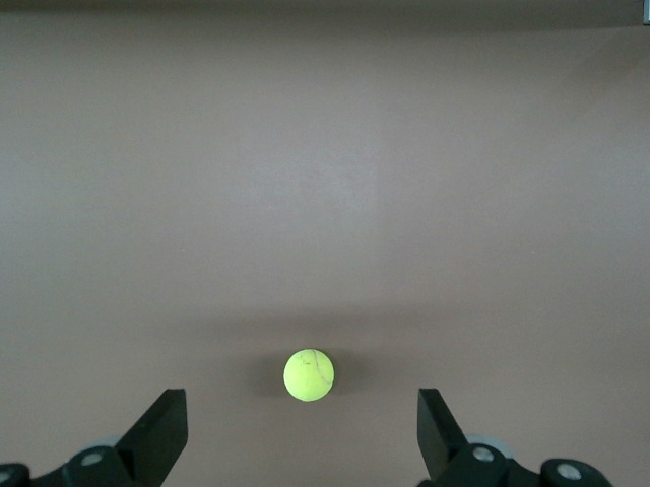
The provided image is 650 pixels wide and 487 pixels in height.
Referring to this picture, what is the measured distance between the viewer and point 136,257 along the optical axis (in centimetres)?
53.9

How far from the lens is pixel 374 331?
553 mm

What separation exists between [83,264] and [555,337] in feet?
2.195

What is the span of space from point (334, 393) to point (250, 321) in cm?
15.7

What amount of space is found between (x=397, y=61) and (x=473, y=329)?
15.17 inches

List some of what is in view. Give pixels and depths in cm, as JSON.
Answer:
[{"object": "ball", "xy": [308, 374], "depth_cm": 49.5}]

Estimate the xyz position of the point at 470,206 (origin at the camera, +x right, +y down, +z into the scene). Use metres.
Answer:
(0.198, -0.058, 0.546)

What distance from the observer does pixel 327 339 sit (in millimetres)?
553

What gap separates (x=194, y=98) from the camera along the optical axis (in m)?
0.528

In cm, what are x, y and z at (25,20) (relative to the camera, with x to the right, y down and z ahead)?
(-39.7, -29.8, 51.5)

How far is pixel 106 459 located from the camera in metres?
0.104

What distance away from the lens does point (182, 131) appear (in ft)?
1.740

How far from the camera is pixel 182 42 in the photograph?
0.522m

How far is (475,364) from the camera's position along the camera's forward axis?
1.827 feet

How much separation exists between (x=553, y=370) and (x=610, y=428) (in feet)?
0.395
